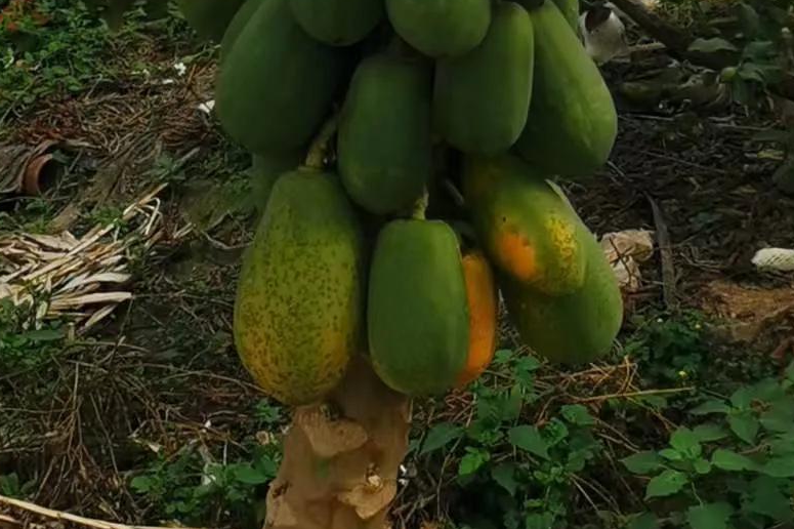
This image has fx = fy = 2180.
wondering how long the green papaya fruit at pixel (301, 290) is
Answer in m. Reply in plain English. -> I'd put the green papaya fruit at pixel (301, 290) at 0.2 metres.
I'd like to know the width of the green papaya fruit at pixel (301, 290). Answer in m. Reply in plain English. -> 0.1 metres wide.
